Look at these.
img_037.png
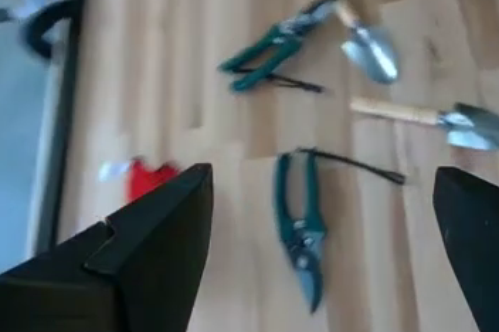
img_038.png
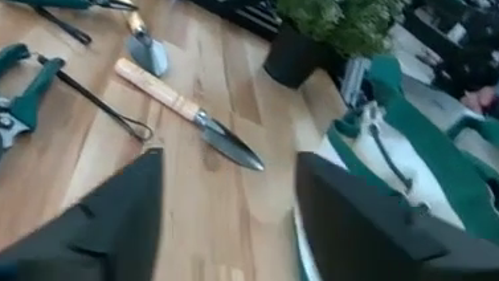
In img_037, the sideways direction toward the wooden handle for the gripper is right.
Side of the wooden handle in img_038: left.
